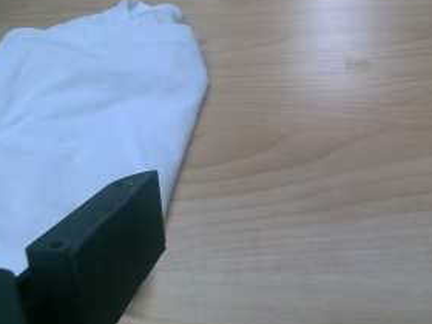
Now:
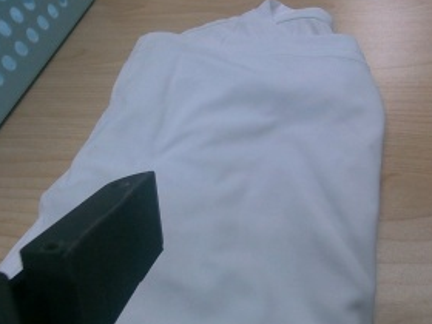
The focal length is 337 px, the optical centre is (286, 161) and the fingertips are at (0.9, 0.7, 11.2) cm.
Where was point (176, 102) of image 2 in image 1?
[26, 85]
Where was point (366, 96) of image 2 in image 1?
[190, 74]
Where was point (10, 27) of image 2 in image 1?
out of view
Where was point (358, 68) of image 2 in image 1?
[188, 51]
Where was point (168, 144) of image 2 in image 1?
[13, 119]
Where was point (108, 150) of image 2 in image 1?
out of view
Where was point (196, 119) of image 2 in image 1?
[42, 98]
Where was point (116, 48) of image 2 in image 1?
out of view
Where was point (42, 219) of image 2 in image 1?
out of view
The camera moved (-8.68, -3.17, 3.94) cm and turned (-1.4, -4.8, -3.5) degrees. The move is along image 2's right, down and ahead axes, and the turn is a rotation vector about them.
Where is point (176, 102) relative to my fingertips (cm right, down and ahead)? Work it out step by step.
Match in image 1: (26, 85)
Lens distortion: small
With the camera's turn undone = (26, 85) rotated by (1.4, 4.8, 3.5) degrees = (72, 67)
Shift in x = 72 - 176 = -104 px
Pixels from centre = 72 - 286 = -214 px
Depth = (focal length * move right - pixels from centre * move ahead) / shift = (337 * (-8.68) - (-214) * 3.94) / (-104) = (-2925.16 - (-843.16)) / (-104) = -2082 / (-104) = 20.0 cm
Right of the camera = (x - centre x) * depth / focal length = (176 - 286) * 20.0 / 337 = -6.5 cm
Down from the camera = (y - centre y) * depth / focal length = (102 - 161) * 20.0 / 337 = -3.5 cm
Offset = (right, down, depth) - fingertips = (-6.5, -3.5, 20.0) - (0.9, 0.7, 11.2) = (-7.4, -4.2, 8.8) cm
Between the fingers? no
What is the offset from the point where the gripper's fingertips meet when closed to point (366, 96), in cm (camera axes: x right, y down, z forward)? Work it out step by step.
Match in image 1: (190, 74)
Lens distortion: small
With the camera's turn undone = (190, 74) rotated by (1.4, 4.8, 3.5) degrees = (225, 62)
Shift in x = 225 - 366 = -141 px
Pixels from centre = 225 - 286 = -61 px
Depth = (focal length * move right - pixels from centre * move ahead) / shift = (337 * (-8.68) - (-61) * 3.94) / (-141) = (-2925.16 - (-240.34)) / (-141) = -2684.82 / (-141) = 19.0 cm
Right of the camera = (x - centre x) * depth / focal length = (366 - 286) * 19.0 / 337 = 4.5 cm
Down from the camera = (y - centre y) * depth / focal length = (96 - 161) * 19.0 / 337 = -3.7 cm
Offset = (right, down, depth) - fingertips = (4.5, -3.7, 19.0) - (0.9, 0.7, 11.2) = (3.6, -4.4, 7.8) cm
Between the fingers? no
